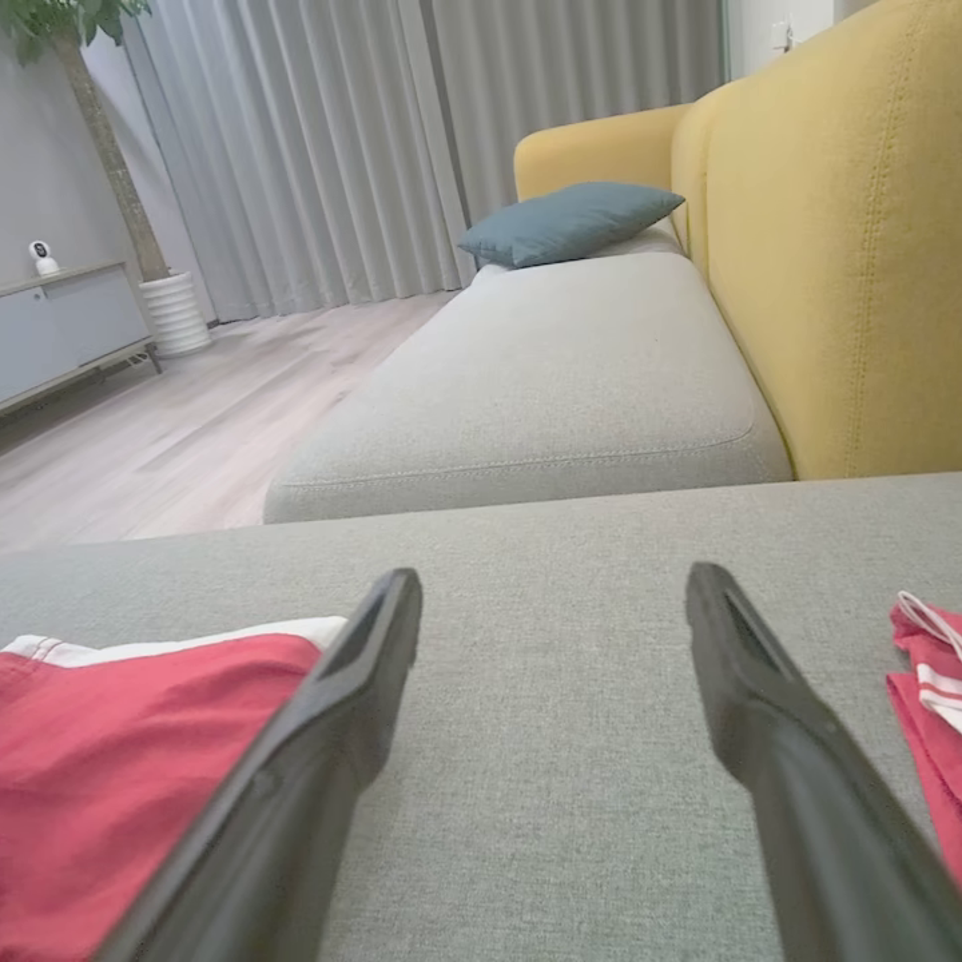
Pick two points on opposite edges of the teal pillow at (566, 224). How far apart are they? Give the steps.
Actual size ~ 52.6 cm
Endpoints: (475, 255), (667, 191)
Apparent size = sqrt((667 - 475)**2 + (255 - 191)**2) = 202 px
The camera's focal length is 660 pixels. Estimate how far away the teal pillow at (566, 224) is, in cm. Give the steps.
Depth = focal length * actual size / apparent size = 660 * 52.6 / 202 = 171.9 cm
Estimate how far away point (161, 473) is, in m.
1.795
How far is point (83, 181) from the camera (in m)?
2.989
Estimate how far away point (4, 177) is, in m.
2.607
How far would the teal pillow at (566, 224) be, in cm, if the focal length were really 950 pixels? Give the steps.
Depth = focal length * actual size / apparent size = 950 * 52.6 / 202 = 247.4 cm
